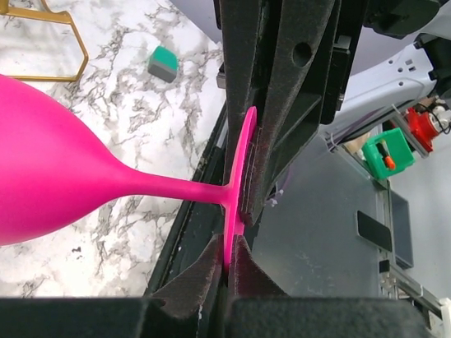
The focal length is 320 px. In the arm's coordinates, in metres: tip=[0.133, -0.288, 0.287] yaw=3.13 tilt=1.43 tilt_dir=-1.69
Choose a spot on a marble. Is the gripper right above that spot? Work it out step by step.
Marble: at (155, 123)
Where the gripper would land: (76, 320)
Gap right in the picture ≈ 0.043 m
Gap up in the picture ≈ 0.293 m
Picture right, in the arm's axes = (cos(yaw), sin(yaw)) = (cos(3.13), sin(3.13)) = (-1.000, 0.012)
Picture up, in the arm's axes = (-sin(yaw), cos(yaw)) = (-0.012, -1.000)
Move = gap right × picture right + gap up × picture up = 0.043 × (-1.000, 0.012) + 0.293 × (-0.012, -1.000) = (-0.047, -0.292) m
Goal = tip + move = (0.133, -0.288) + (-0.047, -0.292) = (0.086, -0.580) m
Length of the move = √((-0.047)² + (-0.292)²) = 0.296 m
Lined up (within 0.02 m)? 0.296 ≥ 0.02, so no
